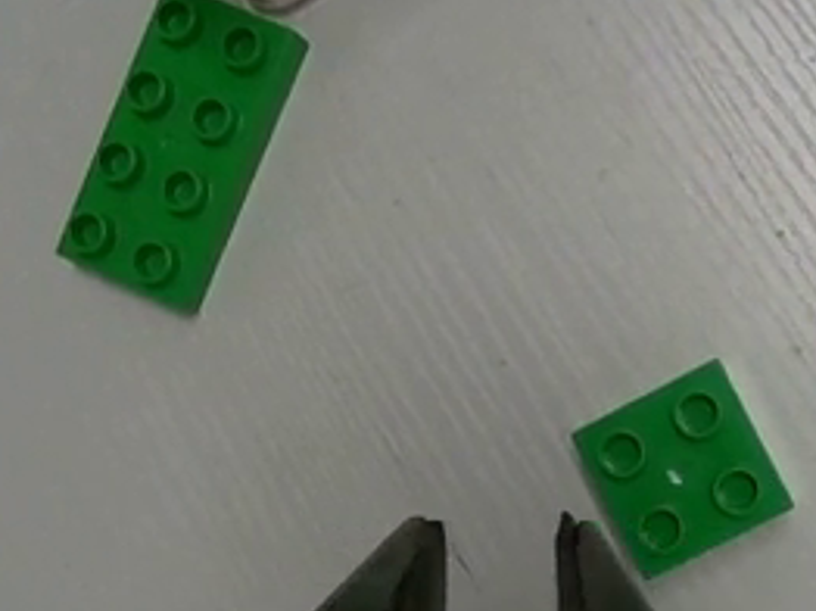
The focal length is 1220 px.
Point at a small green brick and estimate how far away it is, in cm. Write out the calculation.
Position in the image: (216, 67)
Edge pixels: (125, 285), (238, 12)
Size in the image = √((238 - 125)² + (285 - 12)²) = 295 px
Physical size ≈ 6.1 cm
Depth = focal length × physical size / size in the image = 1220 × 6.1 / 295 = 25.2 cm
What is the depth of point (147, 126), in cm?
25.6
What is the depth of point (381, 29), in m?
0.26
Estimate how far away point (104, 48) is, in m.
0.27
